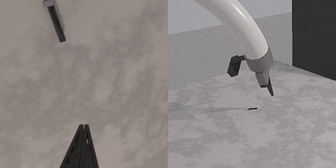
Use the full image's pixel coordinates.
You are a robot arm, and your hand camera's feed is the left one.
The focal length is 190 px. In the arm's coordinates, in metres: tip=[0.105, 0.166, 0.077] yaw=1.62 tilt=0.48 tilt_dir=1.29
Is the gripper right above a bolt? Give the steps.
Bolt: pixel (54, 18)
Going straight down, the gripper lands at: (61, 93)
Error right in the picture ≈ -0.002 m
Error up in the picture ≈ 0.071 m
Picture right, in the arm's axes = (cos(yaw), sin(yaw)) = (cos(1.62), sin(1.62)) = (-0.049, 0.999)
Picture up, in the arm's axes = (-sin(yaw), cos(yaw)) = (-0.999, -0.049)
Move = error right × picture right + error up × picture up = -0.002 × (-0.049, 0.999) + 0.071 × (-0.999, -0.049) = (-0.071, -0.005) m
Target = tip + move = (0.105, 0.166) + (-0.071, -0.005) = (0.034, 0.161) m
Distance to move = √((-0.071)² + (-0.005)²) = 0.071 m
Lined up (within 0.02 m)? 0.071 ≥ 0.02, so no
